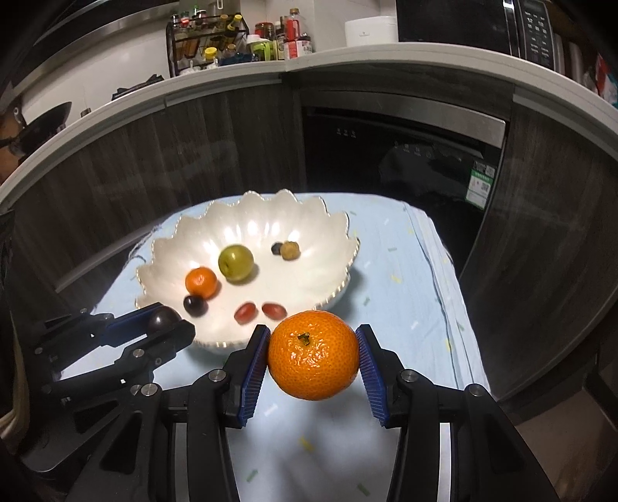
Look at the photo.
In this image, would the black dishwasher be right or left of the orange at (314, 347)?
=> right
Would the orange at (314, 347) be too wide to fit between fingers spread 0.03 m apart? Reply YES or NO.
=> YES
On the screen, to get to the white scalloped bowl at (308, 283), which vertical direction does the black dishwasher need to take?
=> down
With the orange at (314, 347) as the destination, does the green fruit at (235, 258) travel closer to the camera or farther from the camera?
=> closer
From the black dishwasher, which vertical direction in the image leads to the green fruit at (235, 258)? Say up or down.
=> down
